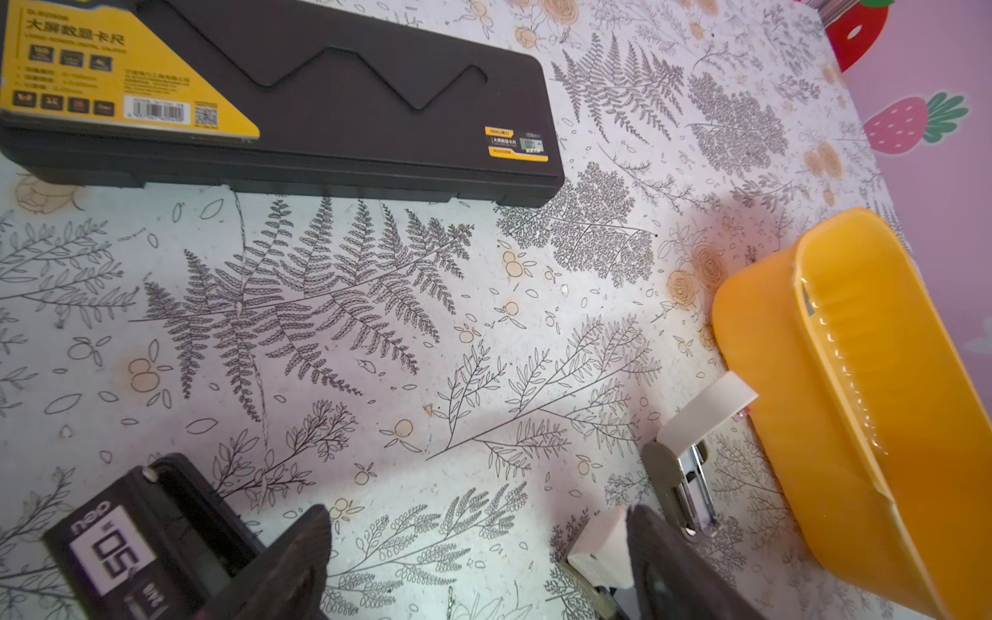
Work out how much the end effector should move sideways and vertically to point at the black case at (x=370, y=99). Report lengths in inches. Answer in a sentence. To line the gripper up with the black case at (x=370, y=99), it should move 2.2 inches to the left and 4.1 inches up.
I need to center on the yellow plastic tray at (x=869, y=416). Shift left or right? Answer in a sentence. Relative to the end effector, the yellow plastic tray falls on the right.
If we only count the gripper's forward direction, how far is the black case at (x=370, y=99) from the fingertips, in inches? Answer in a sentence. The gripper's remaining advance to be level with the black case at (x=370, y=99) is 5.7 inches.
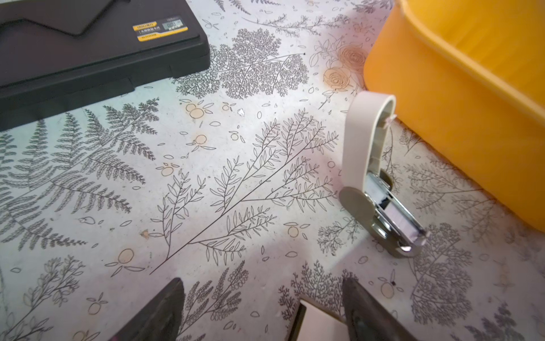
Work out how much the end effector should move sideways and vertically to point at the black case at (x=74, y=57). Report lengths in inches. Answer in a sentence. To line the gripper up with the black case, it should move 5.2 inches to the left and 3.9 inches up.
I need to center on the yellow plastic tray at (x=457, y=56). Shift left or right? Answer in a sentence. Relative to the end effector, the yellow plastic tray falls on the right.
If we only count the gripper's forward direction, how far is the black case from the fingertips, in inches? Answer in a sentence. The gripper's remaining advance to be level with the black case is 3.8 inches.
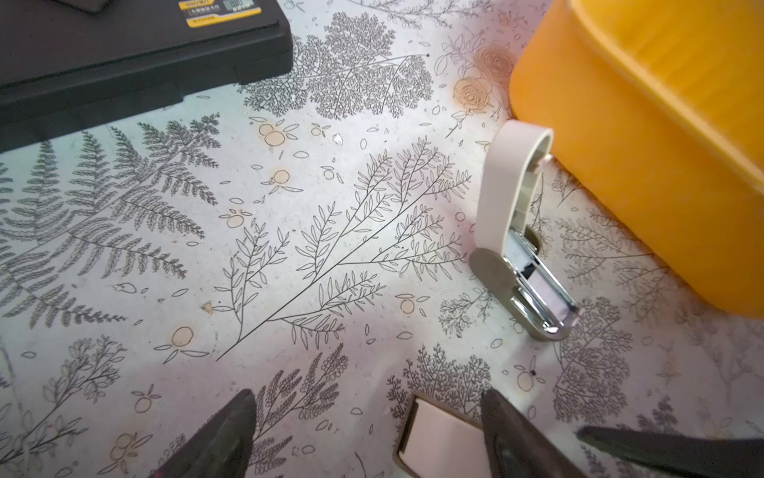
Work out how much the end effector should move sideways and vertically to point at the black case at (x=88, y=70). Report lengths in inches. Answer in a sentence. To line the gripper up with the black case, it should move 5.1 inches to the left and 4.0 inches up.
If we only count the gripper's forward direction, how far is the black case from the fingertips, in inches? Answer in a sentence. The gripper's remaining advance to be level with the black case is 3.4 inches.
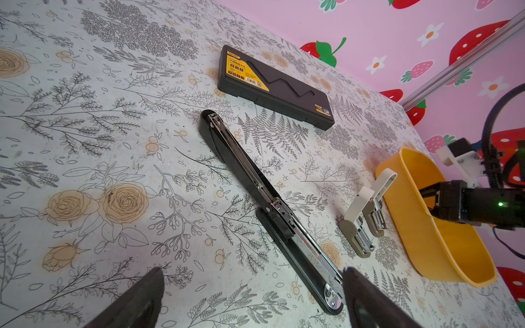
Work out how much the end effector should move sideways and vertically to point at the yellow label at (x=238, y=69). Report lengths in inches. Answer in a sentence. To line the gripper up with the yellow label at (x=238, y=69), it should move 1.0 inches to the left and 3.7 inches up.
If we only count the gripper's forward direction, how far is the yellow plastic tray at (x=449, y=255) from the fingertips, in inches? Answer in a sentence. The gripper's remaining advance to be level with the yellow plastic tray is 5.3 inches.
